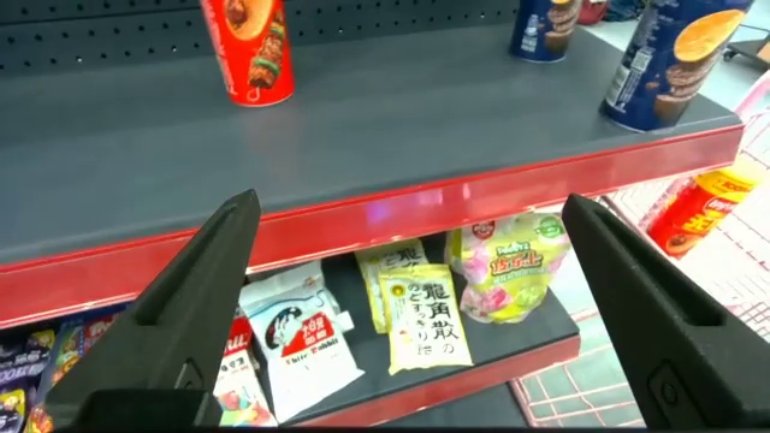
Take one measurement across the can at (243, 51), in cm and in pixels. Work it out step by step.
True size ≈ 6.6 cm
Edge pixels: (217, 55), (289, 45)
Size in pixels = √((289 - 217)² + (55 - 45)²) = 73 px
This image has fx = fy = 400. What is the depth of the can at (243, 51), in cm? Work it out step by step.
Depth = focal length × true size / size in pixels = 400 × 6.6 / 73 = 36.2 cm
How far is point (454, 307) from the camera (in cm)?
67.9
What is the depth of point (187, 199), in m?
0.285
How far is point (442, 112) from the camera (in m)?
0.373
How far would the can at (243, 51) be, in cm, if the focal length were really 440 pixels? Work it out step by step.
Depth = focal length × true size / size in pixels = 440 × 6.6 / 73 = 39.8 cm
